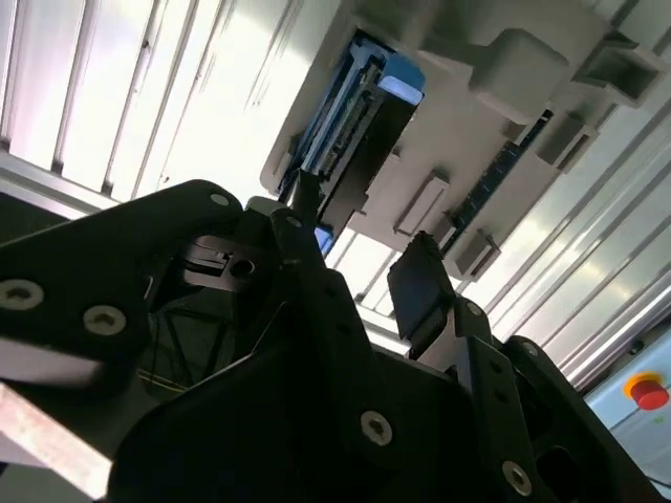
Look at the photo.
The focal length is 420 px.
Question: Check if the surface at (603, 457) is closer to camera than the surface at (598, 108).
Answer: Yes

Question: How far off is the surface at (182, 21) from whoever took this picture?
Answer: Approximately 28.0 cm

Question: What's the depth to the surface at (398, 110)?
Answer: Approximately 16.0 cm

